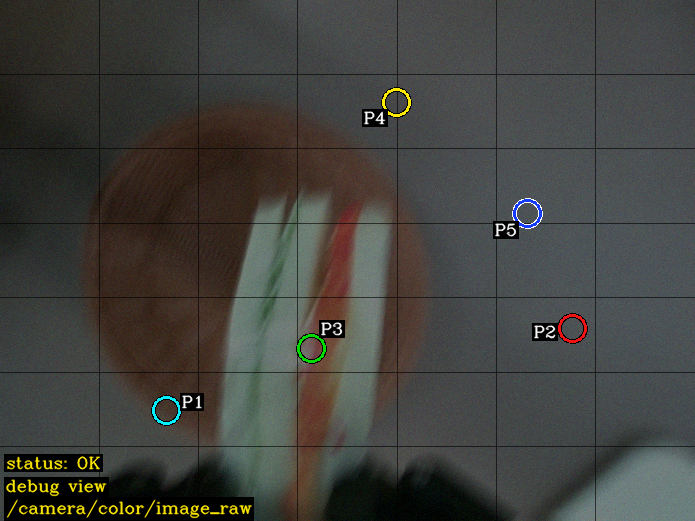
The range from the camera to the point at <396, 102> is 35.2 cm.
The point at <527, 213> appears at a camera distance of 35.6 cm.
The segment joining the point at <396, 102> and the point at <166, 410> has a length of 33.6 cm.
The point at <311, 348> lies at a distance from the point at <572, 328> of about 32.8 cm.
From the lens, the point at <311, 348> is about 11.7 cm away.
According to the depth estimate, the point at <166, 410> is 37.4 cm from the camera.
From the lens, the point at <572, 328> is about 37.0 cm away.
